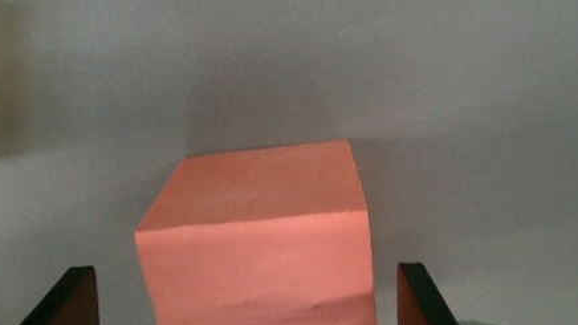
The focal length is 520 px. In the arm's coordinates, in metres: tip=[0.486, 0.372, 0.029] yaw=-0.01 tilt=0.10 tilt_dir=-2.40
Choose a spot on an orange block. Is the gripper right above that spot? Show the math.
Orange block: pixel (257, 265)
Spot straight below the gripper: (247, 273)
Gap right in the picture ≈ 0.007 m
Gap up in the picture ≈ 0.020 m
Picture right, in the arm's axes = (cos(yaw), sin(yaw)) = (cos(-0.01), sin(-0.01)) = (1.000, -0.010)
Picture up, in the arm's axes = (-sin(yaw), cos(yaw)) = (0.010, 1.000)
Move = gap right * picture right + gap up * picture up = 0.007 * (1.000, -0.010) + 0.020 * (0.010, 1.000) = (0.007, 0.020) m
Target = tip + move = (0.486, 0.372) + (0.007, 0.020) = (0.493, 0.392) m
Length of the move = sqrt(0.007^2 + 0.020^2) = 0.021 m
Lined up (within 0.02 m)? 0.021 >= 0.02, so no
